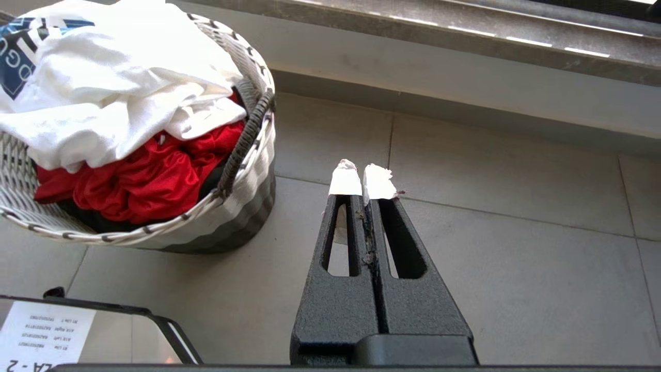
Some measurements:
Next, the distance between the spot at pixel [429, 24] and the spot at pixel [67, 126]. Give it in cm. A rough figure will do. Just the number.
Answer:
58
hey which is further back, the spot at pixel [502, 320] or the spot at pixel [105, 63]
Answer:
spot at pixel [502, 320]
Please tell me the depth of the spot at pixel [429, 24] as seen from the camera. Give it in cm. A rough figure will do. Just the number.
Answer:
62
Is the spot at pixel [67, 126] or the spot at pixel [174, 155] the nearer one?
Answer:
spot at pixel [67, 126]
Estimate the camera's range to the spot at pixel [89, 182]. Give it in cm. A rough figure will do. Just the number.
Answer:
38
